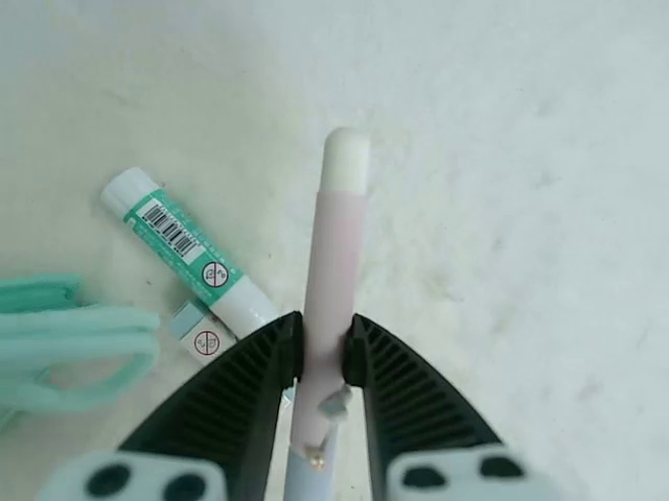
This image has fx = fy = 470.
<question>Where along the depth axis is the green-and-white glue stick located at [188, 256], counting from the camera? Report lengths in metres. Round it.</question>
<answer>around 0.19 m</answer>
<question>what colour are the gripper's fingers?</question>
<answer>the gripper's fingers are black.</answer>
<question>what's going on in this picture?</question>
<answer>a gripper is holding a slim pink and white stick-shaped object over a pale surface, with a green and white tube, a small block and something mint green lying nearby.</answer>
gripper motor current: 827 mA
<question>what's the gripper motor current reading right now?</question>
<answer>827 mA</answer>
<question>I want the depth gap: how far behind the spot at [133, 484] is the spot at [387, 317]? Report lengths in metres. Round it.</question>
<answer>around 0.15 m</answer>
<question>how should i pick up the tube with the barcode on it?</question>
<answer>grip it gently around the middle, across its width, so it doesn't roll or slip.</answer>
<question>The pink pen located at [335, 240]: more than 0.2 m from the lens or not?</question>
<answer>no</answer>
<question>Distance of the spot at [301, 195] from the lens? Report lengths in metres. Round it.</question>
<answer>around 0.21 m</answer>
